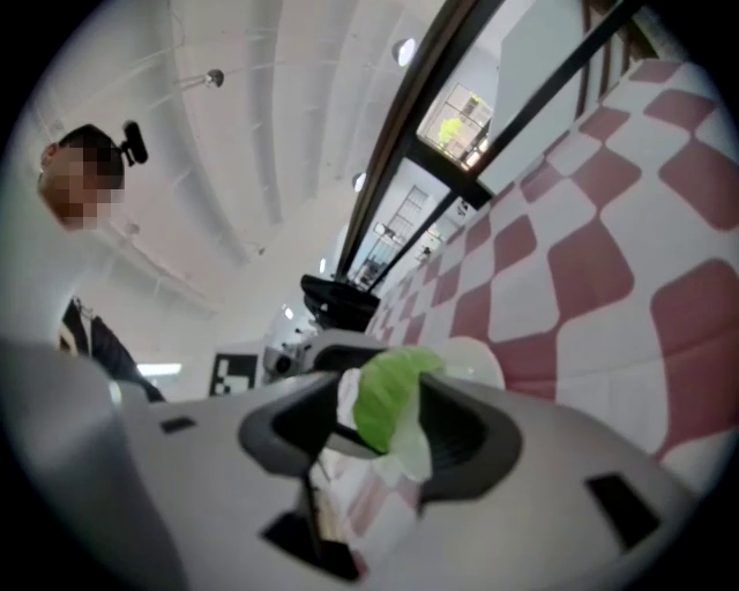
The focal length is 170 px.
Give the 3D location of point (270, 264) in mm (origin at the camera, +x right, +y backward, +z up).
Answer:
(-2553, -3941, 657)

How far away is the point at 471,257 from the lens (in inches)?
10.56

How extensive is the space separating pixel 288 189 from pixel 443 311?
474.8 centimetres

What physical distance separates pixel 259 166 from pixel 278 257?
7.058 ft

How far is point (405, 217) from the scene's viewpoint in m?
5.801

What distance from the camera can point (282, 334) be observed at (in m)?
4.390

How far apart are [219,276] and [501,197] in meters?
4.549

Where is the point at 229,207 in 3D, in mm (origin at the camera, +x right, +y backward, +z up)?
(-2626, -2449, 1535)

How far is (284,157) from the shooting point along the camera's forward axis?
9.439 feet

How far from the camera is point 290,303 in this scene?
4.455 metres

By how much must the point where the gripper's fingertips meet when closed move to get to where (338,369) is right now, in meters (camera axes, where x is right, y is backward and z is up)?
(-0.035, -0.095, -0.044)

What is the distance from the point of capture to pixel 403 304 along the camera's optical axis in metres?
0.472

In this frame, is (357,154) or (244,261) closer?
(244,261)

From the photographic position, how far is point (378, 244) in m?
5.533

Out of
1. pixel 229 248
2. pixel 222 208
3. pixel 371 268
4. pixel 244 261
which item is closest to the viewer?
pixel 222 208

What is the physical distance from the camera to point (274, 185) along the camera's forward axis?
317.8 cm

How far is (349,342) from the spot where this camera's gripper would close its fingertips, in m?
0.086

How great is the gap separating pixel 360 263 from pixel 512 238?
527.6 cm

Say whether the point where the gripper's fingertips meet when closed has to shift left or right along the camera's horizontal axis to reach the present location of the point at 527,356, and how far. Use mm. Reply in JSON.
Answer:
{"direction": "right", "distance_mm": 130}

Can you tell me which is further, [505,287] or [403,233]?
[403,233]

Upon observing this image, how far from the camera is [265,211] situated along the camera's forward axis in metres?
3.415

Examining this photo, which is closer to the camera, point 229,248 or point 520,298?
point 520,298

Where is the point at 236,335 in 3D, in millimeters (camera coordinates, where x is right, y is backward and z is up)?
(-3297, -3481, -1063)

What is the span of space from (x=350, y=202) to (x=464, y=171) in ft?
17.388

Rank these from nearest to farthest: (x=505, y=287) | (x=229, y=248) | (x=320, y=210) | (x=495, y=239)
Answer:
(x=505, y=287) < (x=495, y=239) < (x=229, y=248) < (x=320, y=210)

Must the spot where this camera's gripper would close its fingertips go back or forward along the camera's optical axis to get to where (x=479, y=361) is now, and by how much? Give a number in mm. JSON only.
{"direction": "forward", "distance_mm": 31}

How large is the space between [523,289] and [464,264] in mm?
143
